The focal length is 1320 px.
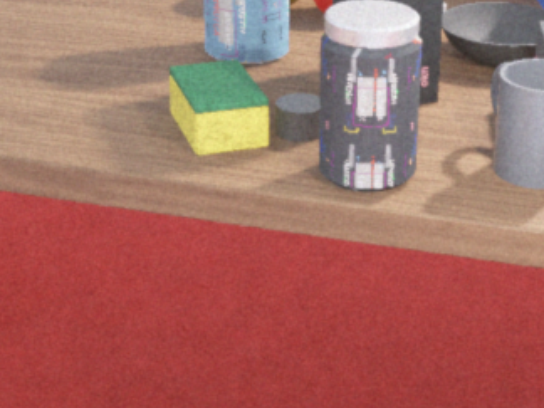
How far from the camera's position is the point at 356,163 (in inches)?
36.61

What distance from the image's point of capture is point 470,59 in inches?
45.81

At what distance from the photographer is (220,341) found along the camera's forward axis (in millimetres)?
2231

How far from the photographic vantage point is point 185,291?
7.796ft

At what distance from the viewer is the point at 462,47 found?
1.15m

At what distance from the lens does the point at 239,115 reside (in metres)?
0.99

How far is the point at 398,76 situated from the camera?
0.90 m

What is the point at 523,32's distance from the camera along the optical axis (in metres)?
1.21

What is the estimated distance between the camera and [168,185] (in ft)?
3.17

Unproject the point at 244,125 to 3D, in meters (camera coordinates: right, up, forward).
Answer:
(-0.021, 0.059, 0.999)
